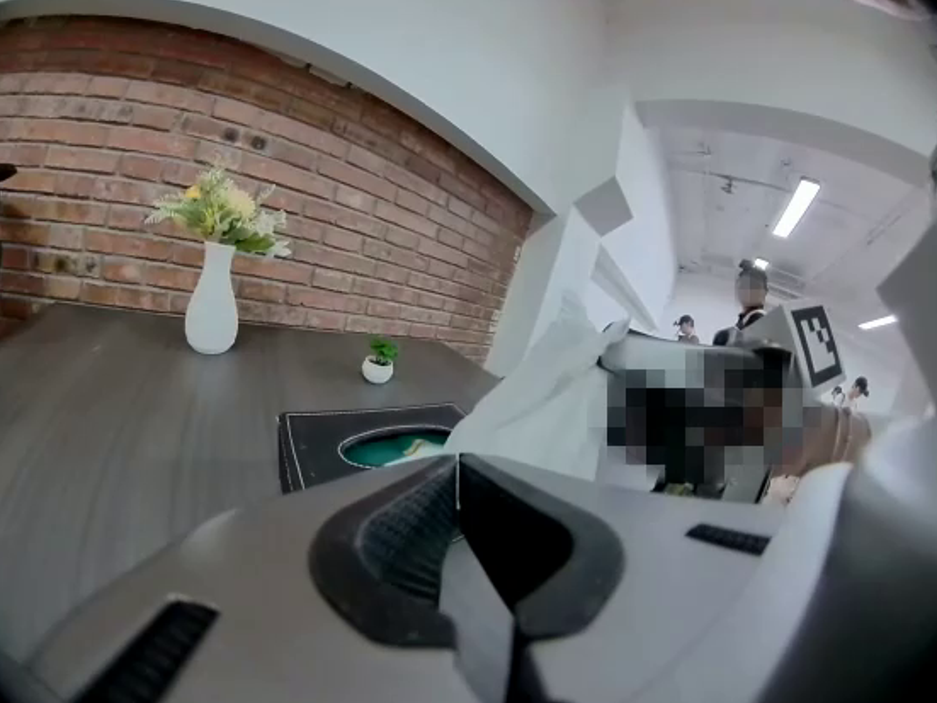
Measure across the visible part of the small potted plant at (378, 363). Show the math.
Actual size ≈ 9.0 cm
Edges: (374, 381), (385, 339)
Size in pixels = √((385 - 374)² + (381 - 339)²) = 43 px
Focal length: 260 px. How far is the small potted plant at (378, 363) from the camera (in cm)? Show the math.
Depth = focal length · actual size / size in pixels = 260 · 9.0 / 43 = 54.4 cm
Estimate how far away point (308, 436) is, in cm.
18.2
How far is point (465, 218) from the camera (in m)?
0.907
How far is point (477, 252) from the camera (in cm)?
99.9
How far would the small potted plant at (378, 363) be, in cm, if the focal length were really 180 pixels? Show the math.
Depth = focal length · actual size / size in pixels = 180 · 9.0 / 43 = 37.7 cm
